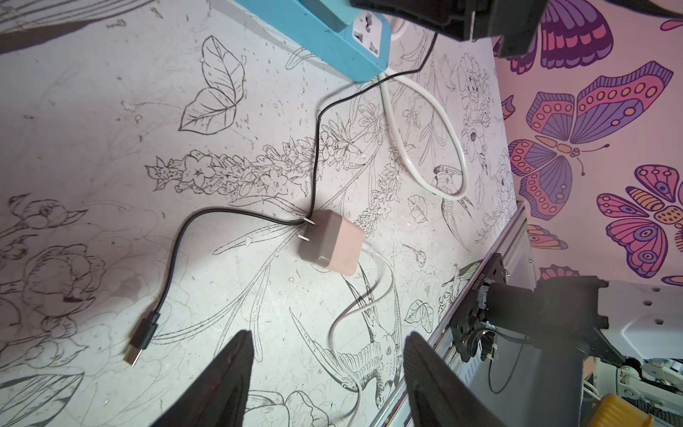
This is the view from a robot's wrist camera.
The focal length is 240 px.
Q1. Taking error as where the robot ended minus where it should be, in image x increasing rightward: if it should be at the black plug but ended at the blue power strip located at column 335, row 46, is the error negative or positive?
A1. positive

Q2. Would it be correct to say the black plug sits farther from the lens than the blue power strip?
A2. no

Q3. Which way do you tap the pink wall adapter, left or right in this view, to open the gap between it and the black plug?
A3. right

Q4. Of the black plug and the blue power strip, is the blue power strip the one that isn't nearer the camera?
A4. yes

